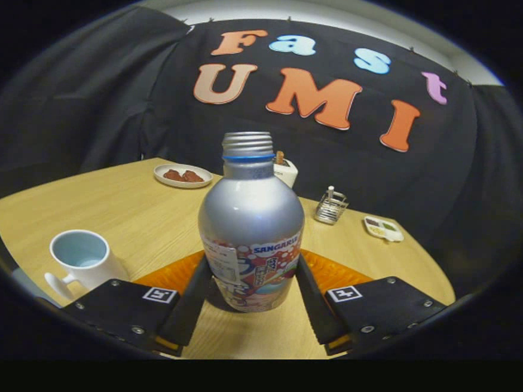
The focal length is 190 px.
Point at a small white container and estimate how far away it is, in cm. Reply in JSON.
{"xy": [286, 170], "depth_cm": 58.5}
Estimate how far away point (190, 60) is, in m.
0.872
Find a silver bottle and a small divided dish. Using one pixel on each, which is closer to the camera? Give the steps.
Silver bottle: pixel (252, 225), depth: about 9.8 cm
Small divided dish: pixel (384, 229), depth: about 59.1 cm
Depths: 9.8 < 59.1
Closer: silver bottle
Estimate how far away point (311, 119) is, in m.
0.788
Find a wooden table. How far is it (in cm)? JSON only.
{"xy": [122, 201], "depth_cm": 41.5}
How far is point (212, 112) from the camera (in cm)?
91.9
